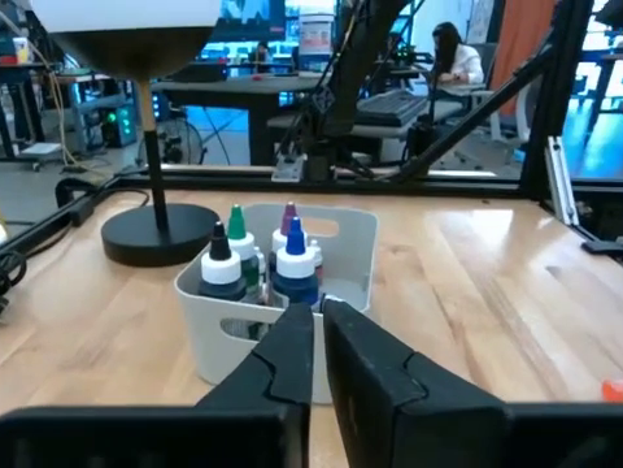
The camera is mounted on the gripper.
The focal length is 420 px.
How far off is the spot at pixel x=91, y=113 from the spot at pixel x=484, y=281, in cm?
Answer:
511.8 centimetres
Find the distance between the spot at pixel x=352, y=291 and the camera. In cm, please.
Answer:
44.2 centimetres
Which would the camera see as farther away: the spot at pixel x=218, y=319 or the spot at pixel x=591, y=100?
Answer:
The spot at pixel x=591, y=100
At what distance from the camera does the spot at pixel x=91, y=113 appear, in cm?
Answer:
458.6 centimetres
